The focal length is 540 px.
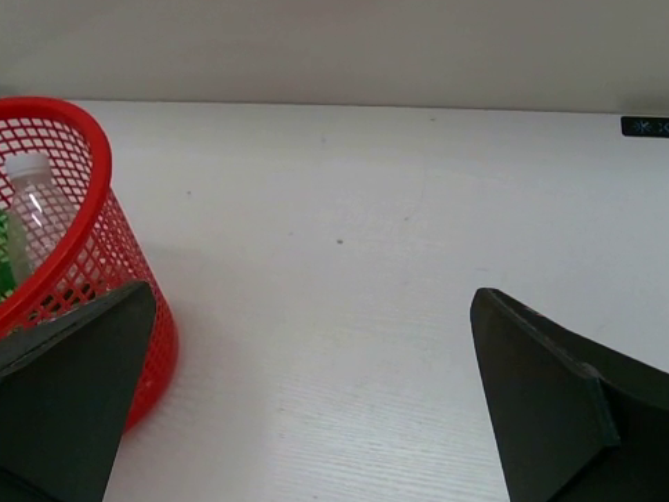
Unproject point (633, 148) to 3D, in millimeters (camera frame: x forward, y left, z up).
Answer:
(566, -316, 108)

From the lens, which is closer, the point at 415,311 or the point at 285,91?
the point at 415,311

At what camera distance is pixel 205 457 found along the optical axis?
44.5 centimetres

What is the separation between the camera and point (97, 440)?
11.9 centimetres

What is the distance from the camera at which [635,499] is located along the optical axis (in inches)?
2.78

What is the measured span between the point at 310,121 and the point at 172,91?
8.37 inches

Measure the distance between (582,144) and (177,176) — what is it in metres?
0.472

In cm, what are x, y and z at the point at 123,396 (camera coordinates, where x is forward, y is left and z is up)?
(13.3, 5.2, -3.6)

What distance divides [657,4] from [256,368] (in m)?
0.503

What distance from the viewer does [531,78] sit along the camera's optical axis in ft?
1.946

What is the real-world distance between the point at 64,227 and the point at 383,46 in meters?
0.390

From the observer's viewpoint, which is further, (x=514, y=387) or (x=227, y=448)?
(x=227, y=448)

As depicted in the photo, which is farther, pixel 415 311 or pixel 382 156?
pixel 382 156

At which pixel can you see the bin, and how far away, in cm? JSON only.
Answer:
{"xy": [97, 172], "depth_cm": 34.3}

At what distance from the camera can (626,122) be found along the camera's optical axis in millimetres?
591

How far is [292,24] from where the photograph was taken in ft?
2.018

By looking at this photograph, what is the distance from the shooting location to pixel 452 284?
1.653ft

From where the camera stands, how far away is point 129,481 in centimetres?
44.3
